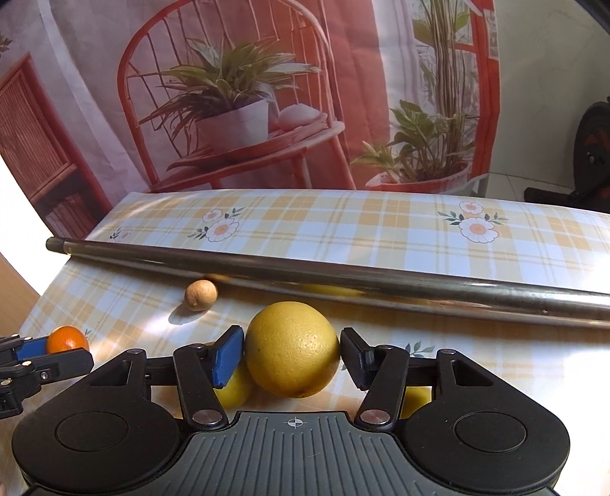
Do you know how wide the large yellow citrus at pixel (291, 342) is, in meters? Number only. 0.044
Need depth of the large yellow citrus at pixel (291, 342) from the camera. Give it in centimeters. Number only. 12.2
